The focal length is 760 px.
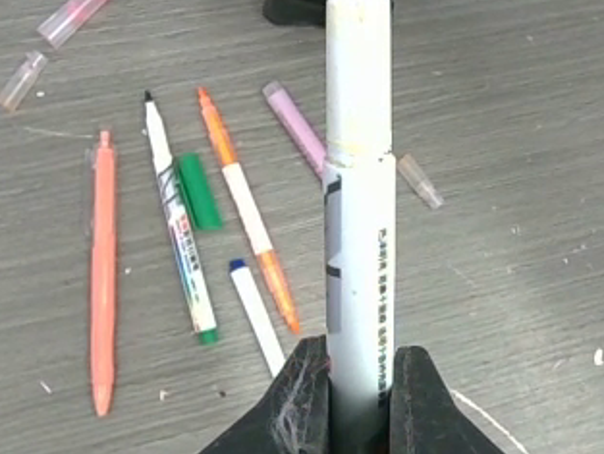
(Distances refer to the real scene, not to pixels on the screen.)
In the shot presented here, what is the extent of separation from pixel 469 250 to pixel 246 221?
0.12m

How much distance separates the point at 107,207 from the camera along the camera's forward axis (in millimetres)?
389

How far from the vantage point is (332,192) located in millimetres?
102

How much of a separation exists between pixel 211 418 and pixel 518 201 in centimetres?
20.4

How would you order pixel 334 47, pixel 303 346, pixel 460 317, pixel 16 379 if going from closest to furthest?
pixel 334 47
pixel 303 346
pixel 16 379
pixel 460 317

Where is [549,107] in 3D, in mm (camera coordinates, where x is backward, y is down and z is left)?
(-430, -69, -143)

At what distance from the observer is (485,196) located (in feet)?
1.37

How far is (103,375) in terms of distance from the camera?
37.5 cm

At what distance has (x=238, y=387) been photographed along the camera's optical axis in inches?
15.29

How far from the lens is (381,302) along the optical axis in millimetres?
108

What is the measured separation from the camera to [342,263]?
0.10 m

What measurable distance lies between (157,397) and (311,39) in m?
0.21

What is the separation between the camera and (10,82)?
0.40 metres

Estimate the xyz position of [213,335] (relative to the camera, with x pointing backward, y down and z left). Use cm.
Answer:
(-38.3, 5.4, 4.4)

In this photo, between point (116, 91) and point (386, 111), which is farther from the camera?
point (116, 91)

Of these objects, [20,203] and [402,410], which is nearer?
[402,410]

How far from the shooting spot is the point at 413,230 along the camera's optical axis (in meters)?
0.41

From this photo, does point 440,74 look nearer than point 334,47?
No

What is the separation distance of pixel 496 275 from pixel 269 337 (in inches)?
5.11

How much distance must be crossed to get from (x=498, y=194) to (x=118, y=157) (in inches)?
8.11

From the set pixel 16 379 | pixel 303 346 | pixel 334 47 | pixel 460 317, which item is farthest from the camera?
pixel 460 317

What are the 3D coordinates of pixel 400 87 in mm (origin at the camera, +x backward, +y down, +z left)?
(-423, -77, -55)

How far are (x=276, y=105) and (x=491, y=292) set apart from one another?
0.15m
